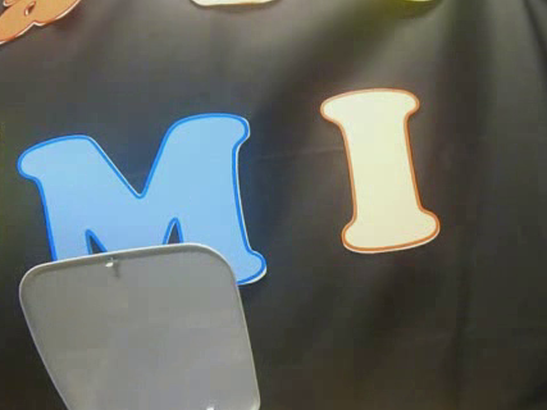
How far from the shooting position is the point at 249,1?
644 mm

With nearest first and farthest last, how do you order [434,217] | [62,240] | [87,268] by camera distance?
[87,268], [62,240], [434,217]

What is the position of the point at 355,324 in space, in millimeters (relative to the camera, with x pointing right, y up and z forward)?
(128, -213, 614)

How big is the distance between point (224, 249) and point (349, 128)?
0.282 m

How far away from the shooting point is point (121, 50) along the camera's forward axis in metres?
0.610

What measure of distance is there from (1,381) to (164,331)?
51.3 centimetres

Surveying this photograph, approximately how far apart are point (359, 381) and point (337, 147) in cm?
43.2

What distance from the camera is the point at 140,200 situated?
1.921 feet

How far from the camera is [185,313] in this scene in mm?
314

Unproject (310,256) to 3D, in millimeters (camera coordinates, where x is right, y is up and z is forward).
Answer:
(56, -88, 615)

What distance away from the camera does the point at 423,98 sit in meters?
0.659

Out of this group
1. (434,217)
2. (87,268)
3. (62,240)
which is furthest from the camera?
(434,217)

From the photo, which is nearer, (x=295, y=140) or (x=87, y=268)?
(x=87, y=268)

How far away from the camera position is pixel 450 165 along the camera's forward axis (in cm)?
65.5

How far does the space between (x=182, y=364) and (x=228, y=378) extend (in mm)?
42

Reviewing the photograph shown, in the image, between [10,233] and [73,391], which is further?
[10,233]

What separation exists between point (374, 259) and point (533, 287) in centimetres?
31.7

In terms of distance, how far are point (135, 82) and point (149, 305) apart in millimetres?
445

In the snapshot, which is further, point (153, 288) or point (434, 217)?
point (434, 217)

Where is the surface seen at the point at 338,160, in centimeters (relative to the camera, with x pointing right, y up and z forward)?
(9.8, 7.9, 63.0)

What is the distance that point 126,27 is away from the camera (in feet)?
2.023

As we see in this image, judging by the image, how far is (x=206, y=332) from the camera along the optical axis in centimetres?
31.6

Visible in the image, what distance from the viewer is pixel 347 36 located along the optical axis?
0.658 m
